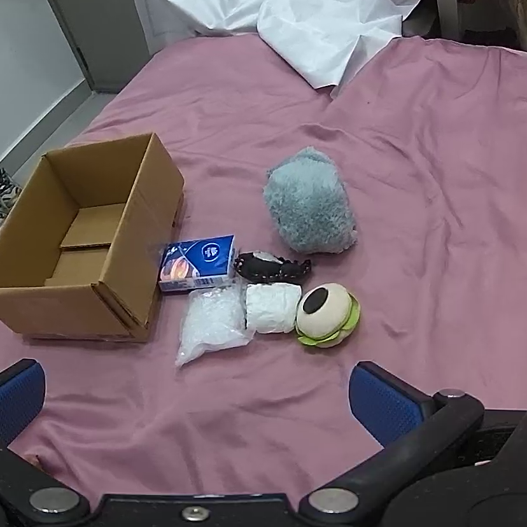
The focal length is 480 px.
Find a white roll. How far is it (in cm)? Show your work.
Pixel: (272, 307)
Edge pixels: (245, 308), (296, 308)
Size in pixels = 296 − 245 = 51 px
Real size ≈ 4.1 cm
Distance from the camera = focal length × real size / size in pixels = 480 × 4.1 / 51 = 38.6 cm
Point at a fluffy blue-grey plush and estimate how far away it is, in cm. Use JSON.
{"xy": [310, 202], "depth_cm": 38.5}
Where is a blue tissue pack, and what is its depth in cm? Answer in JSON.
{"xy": [198, 263], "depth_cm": 45.1}
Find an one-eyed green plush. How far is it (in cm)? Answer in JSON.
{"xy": [327, 314], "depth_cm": 34.7}
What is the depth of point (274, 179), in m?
0.414
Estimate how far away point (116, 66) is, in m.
1.739
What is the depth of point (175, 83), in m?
0.744
